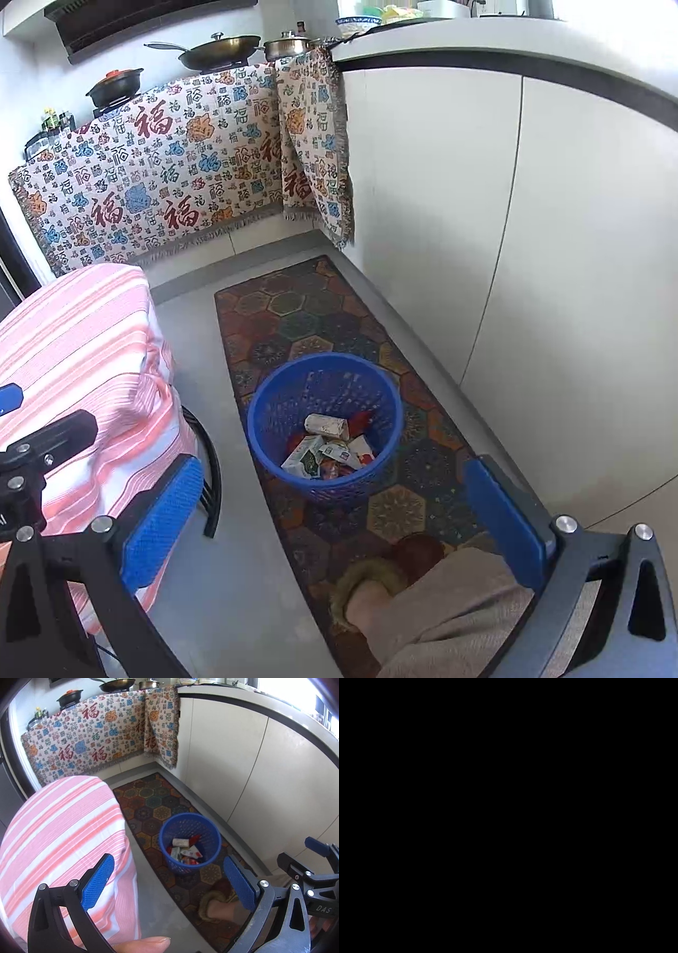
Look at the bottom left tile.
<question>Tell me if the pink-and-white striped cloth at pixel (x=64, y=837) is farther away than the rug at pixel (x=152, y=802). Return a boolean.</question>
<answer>False</answer>
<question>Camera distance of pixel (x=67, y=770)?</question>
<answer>About 0.712 m</answer>
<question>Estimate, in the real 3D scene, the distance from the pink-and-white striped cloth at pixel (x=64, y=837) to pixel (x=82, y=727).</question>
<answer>About 0.785 m</answer>
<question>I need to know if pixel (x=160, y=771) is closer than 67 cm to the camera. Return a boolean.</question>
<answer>False</answer>
